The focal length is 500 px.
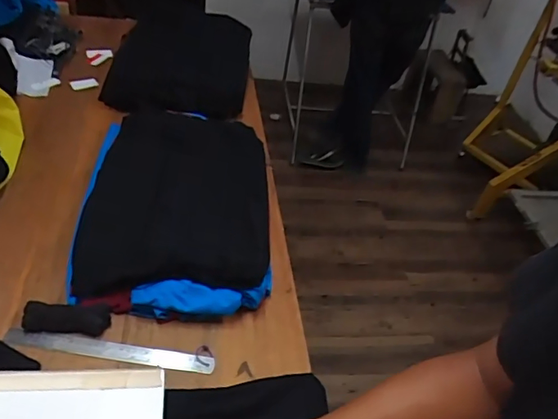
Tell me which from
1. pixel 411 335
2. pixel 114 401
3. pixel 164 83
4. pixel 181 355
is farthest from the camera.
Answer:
pixel 411 335

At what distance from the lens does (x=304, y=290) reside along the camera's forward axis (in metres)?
1.930

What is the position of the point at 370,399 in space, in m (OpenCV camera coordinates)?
(0.076, 0.159, 0.414)

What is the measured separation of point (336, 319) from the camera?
1871 millimetres

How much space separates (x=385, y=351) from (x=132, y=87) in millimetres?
1254

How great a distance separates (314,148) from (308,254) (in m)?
0.708

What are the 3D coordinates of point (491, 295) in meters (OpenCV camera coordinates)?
(0.901, 0.366, 2.103)

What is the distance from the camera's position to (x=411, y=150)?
286.0 cm

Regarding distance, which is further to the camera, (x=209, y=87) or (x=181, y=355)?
(x=209, y=87)

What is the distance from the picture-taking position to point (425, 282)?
2113 mm

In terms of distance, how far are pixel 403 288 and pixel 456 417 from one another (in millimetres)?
1703

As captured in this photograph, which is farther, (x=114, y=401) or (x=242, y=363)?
(x=242, y=363)

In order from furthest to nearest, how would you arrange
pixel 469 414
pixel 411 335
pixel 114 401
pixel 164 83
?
pixel 411 335 > pixel 164 83 > pixel 114 401 > pixel 469 414

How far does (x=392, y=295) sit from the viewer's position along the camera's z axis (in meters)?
2.022

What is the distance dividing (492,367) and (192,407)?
15.96 inches

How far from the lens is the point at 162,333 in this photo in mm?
824

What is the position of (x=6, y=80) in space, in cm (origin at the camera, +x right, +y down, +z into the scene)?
(-67.4, -31.8, 122.4)

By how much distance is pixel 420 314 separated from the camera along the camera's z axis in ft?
6.466

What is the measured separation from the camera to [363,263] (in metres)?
2.121

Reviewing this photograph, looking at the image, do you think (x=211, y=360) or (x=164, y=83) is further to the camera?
(x=164, y=83)

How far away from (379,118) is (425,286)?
112.1cm

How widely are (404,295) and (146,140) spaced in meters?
1.342

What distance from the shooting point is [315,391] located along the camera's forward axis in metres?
0.772
